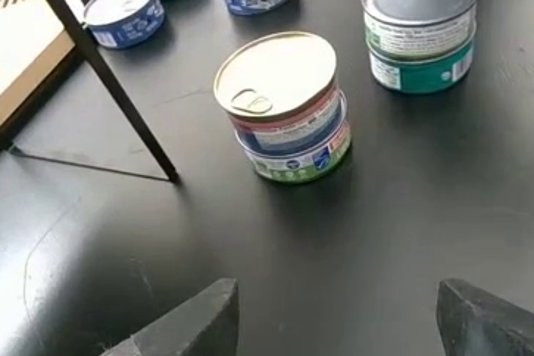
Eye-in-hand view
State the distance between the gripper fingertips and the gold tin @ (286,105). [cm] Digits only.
22
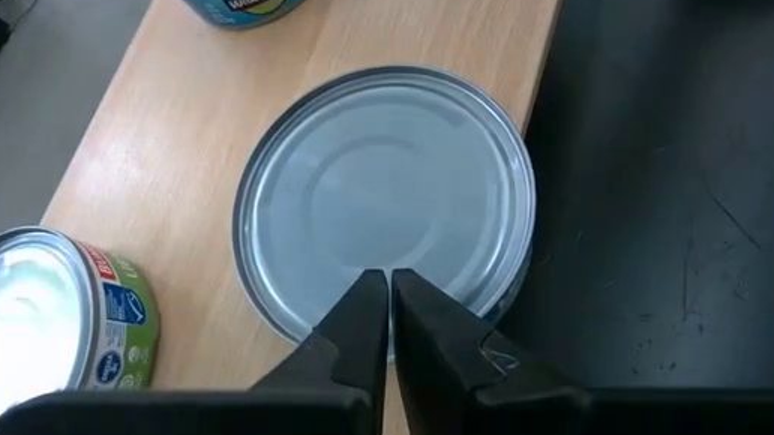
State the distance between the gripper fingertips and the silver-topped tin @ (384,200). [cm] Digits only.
3
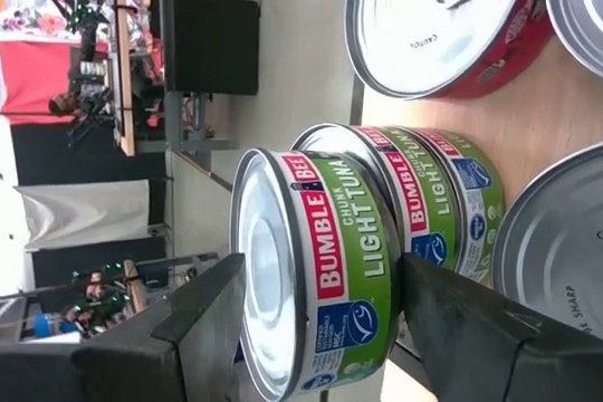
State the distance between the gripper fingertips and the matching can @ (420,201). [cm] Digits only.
4
